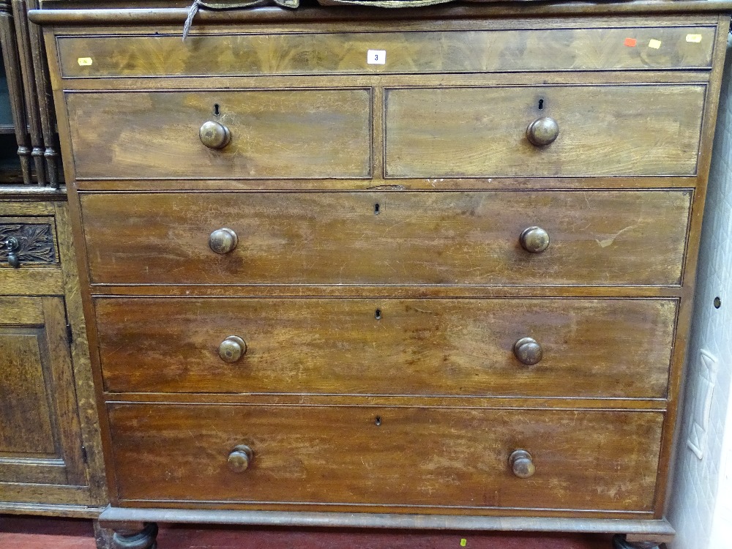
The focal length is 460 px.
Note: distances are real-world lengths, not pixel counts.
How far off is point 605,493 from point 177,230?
118 cm

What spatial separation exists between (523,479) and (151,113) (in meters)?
1.20

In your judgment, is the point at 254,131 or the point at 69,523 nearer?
the point at 254,131

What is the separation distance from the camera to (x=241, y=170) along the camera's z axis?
1.01 m

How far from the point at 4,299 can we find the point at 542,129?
135 centimetres

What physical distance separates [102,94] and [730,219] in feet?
4.60

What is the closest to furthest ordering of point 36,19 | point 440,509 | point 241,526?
1. point 36,19
2. point 440,509
3. point 241,526

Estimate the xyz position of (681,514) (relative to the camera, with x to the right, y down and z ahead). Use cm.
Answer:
(81, 61, 118)

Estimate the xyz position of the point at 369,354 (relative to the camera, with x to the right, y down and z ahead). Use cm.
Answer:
(1, 19, 108)

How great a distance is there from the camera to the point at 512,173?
980 mm

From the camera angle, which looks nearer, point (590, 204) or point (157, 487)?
point (590, 204)

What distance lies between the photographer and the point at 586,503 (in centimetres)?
112

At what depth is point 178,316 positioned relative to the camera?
1.08m

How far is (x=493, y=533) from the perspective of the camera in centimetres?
135

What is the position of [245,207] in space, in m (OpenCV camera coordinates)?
(-0.27, -0.15, 1.02)

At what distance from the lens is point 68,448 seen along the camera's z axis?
1.25m

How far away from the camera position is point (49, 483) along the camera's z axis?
50.0 inches

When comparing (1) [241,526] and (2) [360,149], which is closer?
(2) [360,149]

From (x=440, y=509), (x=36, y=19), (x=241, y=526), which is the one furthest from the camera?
(x=241, y=526)

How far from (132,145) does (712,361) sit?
4.61ft

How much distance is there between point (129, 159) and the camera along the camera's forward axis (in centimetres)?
101

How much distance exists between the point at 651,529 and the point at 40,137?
1.77 meters

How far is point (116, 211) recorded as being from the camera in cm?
104
